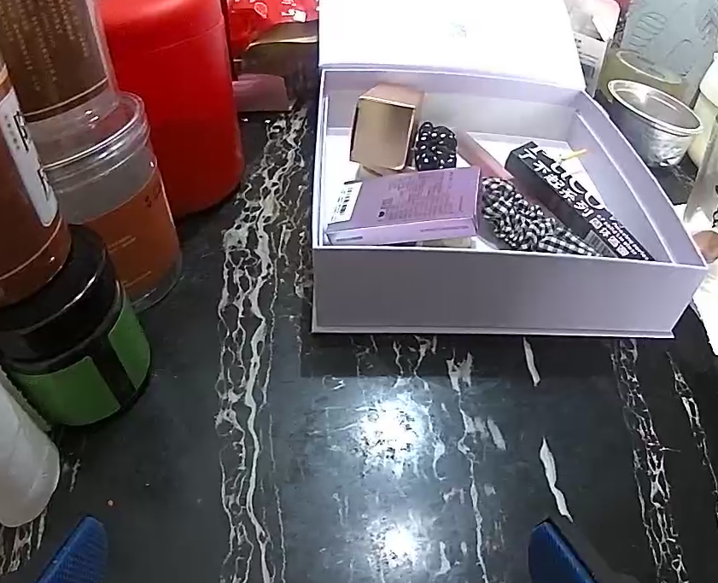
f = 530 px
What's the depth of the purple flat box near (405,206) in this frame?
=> approximately 297 mm
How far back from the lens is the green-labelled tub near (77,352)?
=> approximately 199 mm
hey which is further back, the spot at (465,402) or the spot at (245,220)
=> the spot at (245,220)
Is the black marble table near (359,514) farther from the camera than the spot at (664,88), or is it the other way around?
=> the spot at (664,88)
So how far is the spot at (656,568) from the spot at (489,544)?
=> approximately 86 mm
